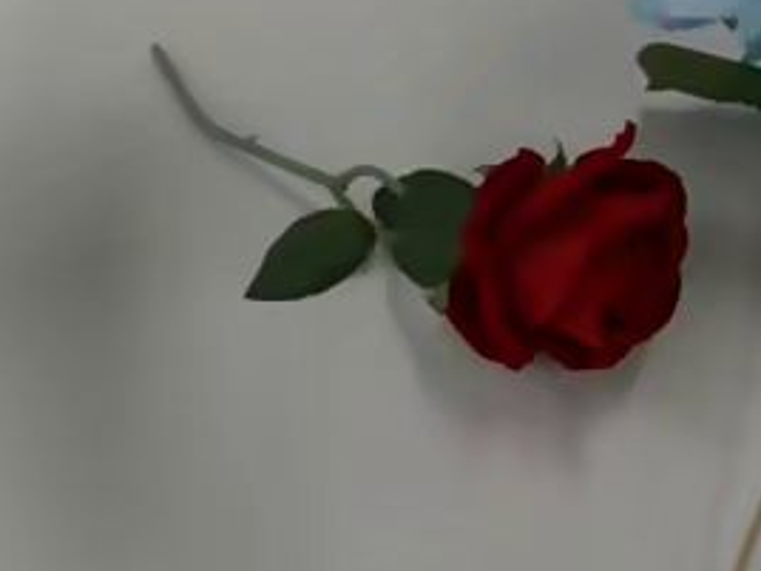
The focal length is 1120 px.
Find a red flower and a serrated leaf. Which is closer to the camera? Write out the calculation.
Red flower: pixel (597, 259), depth: about 35.3 cm
Serrated leaf: pixel (313, 254), depth: about 45.9 cm
Compare the depths: 35.3 < 45.9
Closer: red flower
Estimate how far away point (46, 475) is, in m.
0.447
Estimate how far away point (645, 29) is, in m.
0.468
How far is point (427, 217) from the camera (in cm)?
43.5
